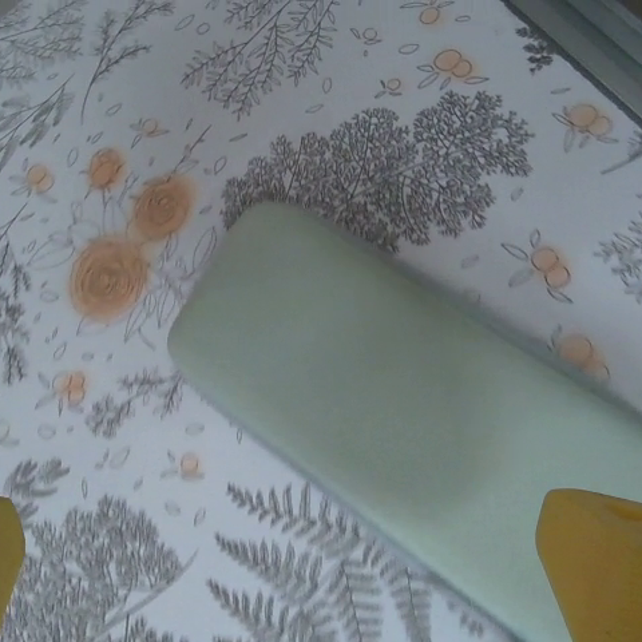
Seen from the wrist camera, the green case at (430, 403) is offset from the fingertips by 5 cm right.
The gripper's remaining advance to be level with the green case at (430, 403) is 6 cm.
